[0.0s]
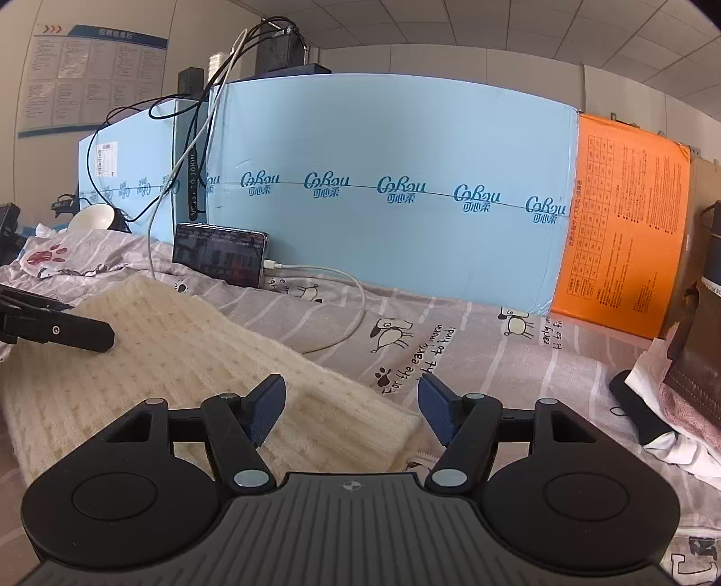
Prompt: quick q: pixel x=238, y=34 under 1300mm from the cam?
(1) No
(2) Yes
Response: (1) No

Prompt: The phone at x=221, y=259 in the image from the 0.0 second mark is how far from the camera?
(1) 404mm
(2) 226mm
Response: (1) 404mm

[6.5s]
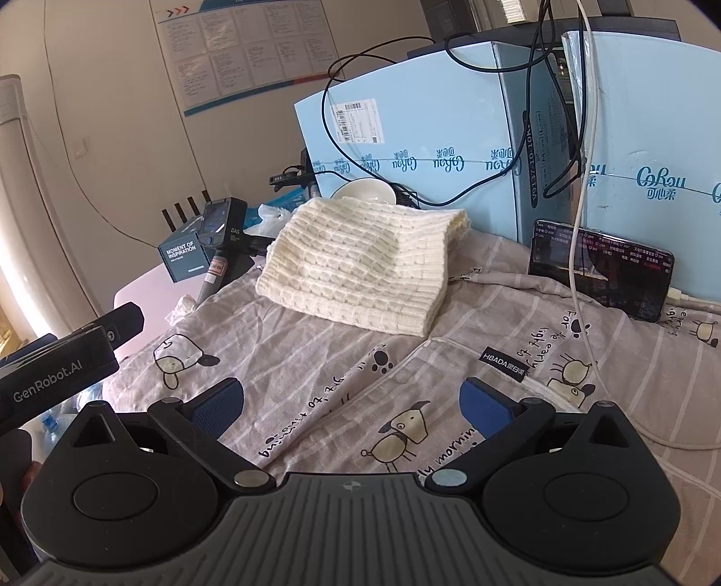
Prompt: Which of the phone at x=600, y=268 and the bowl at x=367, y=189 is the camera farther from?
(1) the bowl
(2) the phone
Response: (1) the bowl

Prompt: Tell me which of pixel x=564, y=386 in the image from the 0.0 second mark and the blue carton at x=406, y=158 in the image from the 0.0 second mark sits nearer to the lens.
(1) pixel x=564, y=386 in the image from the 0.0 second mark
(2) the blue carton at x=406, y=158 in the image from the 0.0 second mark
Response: (1) pixel x=564, y=386 in the image from the 0.0 second mark

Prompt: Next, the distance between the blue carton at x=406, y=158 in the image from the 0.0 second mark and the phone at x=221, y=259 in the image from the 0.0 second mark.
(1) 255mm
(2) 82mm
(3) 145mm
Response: (1) 255mm

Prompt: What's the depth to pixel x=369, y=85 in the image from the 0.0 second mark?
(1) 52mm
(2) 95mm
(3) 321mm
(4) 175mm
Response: (3) 321mm

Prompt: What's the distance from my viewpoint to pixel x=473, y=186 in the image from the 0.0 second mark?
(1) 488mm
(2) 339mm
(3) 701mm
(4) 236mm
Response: (2) 339mm

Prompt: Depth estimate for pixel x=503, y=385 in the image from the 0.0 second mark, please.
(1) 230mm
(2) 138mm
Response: (1) 230mm

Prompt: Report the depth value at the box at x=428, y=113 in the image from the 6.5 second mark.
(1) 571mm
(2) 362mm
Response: (2) 362mm

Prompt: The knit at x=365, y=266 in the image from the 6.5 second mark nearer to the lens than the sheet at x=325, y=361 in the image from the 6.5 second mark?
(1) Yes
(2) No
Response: (2) No

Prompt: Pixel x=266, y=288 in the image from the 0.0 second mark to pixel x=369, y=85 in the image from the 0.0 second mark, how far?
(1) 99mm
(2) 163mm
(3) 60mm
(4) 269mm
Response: (4) 269mm

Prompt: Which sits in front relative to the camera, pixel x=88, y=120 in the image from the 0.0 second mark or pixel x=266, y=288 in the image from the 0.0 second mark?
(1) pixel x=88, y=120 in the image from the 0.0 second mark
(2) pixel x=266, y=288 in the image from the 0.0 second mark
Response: (2) pixel x=266, y=288 in the image from the 0.0 second mark

